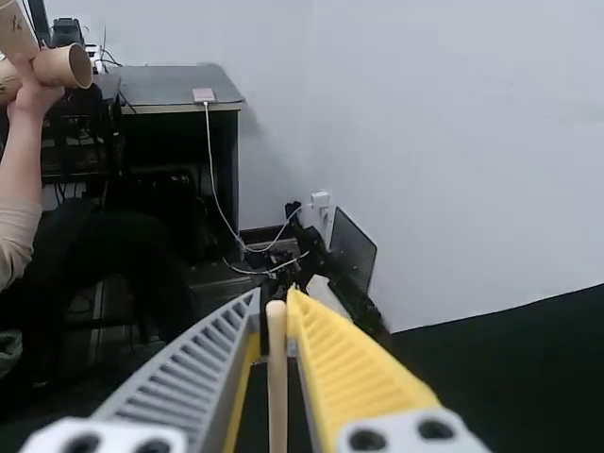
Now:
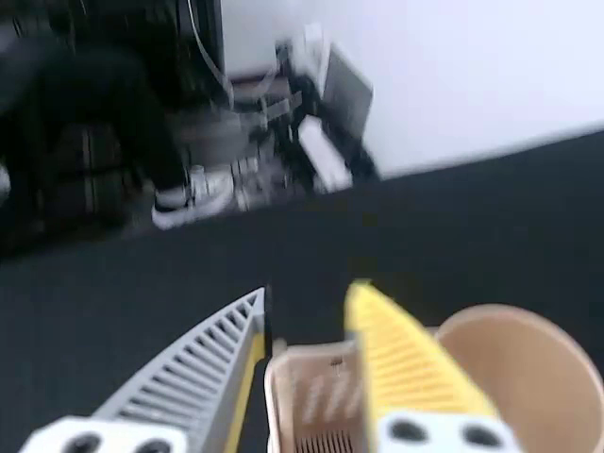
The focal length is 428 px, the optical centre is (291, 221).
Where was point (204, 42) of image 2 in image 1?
[222, 205]
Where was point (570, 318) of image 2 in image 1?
out of view
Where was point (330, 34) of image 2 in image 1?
[336, 201]
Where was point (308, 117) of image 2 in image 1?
[315, 277]
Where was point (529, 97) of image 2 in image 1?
[524, 263]
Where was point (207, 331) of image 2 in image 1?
on the gripper
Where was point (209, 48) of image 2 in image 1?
[225, 210]
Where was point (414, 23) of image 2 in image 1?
[411, 195]
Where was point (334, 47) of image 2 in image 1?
[339, 212]
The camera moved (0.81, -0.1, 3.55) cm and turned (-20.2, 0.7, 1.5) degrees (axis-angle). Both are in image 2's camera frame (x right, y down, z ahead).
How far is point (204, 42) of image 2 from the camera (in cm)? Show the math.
Same point in image 1: (222, 205)
Lens distortion: small
Without the rotation = (222, 205) rotated by (20.2, -0.7, -1.5) degrees = (208, 47)
Disparity in y = 47 - 42 = 5 px, too small to triangulate
Estimated depth ≈ 172.0 cm
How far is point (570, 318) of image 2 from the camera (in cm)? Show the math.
Same point in image 1: out of view, so can't triangulate
Estimated depth ≈ 42.8 cm
